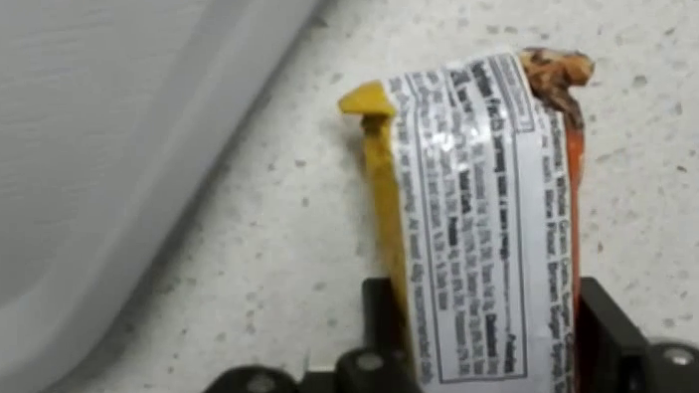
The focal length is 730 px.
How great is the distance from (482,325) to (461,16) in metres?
0.069

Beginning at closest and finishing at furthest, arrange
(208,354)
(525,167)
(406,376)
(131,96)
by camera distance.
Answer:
(406,376), (525,167), (131,96), (208,354)

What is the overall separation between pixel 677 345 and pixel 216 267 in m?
0.106

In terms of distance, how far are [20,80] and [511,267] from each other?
11.5 cm

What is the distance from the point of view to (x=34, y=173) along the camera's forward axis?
169mm

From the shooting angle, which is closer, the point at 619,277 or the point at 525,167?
the point at 525,167

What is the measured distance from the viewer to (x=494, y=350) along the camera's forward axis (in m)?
0.152

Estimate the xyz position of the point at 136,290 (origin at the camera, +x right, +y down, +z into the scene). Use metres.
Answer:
(-0.054, 0.024, 0.181)

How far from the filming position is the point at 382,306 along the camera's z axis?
156 mm

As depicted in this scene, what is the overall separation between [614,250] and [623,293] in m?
0.012

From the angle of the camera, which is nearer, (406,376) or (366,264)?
(406,376)

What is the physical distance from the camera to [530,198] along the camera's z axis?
0.143m

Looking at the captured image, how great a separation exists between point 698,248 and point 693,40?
51 mm

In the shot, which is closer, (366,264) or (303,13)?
(303,13)

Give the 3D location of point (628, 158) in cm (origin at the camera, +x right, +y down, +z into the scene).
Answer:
(6.7, -0.9, 17.5)

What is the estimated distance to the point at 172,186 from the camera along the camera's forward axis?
156mm

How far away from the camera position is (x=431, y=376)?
0.506 ft

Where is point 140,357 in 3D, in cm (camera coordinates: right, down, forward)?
(-5.4, 4.2, 18.6)

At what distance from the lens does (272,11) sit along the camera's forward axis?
148 millimetres

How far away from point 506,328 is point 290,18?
0.254 feet

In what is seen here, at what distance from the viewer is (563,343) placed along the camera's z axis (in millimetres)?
151

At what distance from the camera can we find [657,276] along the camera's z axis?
183 millimetres

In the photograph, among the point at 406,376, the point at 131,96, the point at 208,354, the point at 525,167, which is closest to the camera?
the point at 406,376
